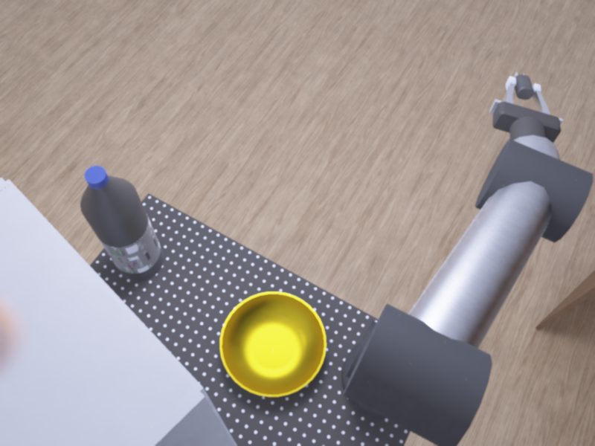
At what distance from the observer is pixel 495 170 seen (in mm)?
716

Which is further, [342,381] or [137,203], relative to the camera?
[342,381]

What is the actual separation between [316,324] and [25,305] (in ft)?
2.06

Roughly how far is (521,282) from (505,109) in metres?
1.10

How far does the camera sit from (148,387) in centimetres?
41.3

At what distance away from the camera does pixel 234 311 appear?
1.00 m

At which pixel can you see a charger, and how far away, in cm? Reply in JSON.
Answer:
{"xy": [523, 87], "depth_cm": 89.5}

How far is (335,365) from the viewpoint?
1.00m

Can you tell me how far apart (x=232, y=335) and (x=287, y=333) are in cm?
10.0

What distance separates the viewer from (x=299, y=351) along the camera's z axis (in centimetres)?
100.6

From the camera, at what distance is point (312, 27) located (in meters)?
2.24

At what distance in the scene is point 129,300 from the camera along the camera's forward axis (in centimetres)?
104.1

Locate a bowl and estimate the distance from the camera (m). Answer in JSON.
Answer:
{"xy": [273, 344], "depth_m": 1.011}

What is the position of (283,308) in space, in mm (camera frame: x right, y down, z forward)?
(-25, 157, 1029)

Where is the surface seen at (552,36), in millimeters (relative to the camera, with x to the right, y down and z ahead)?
(1034, -757, 2274)

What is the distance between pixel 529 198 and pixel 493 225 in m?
0.07

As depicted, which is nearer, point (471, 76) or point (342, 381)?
point (342, 381)

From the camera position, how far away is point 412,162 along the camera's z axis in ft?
6.47

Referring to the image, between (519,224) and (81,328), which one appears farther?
(519,224)

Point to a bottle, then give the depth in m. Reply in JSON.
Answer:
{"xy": [121, 224], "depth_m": 0.861}
